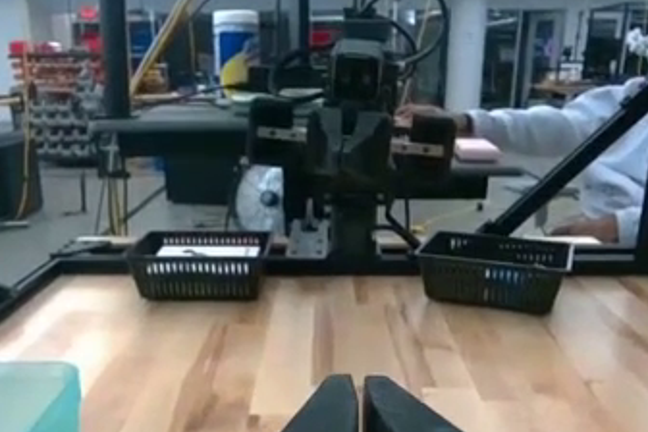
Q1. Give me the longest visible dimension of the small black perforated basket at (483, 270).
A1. Approximately 106 mm.

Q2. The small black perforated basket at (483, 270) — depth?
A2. Approximately 489 mm.

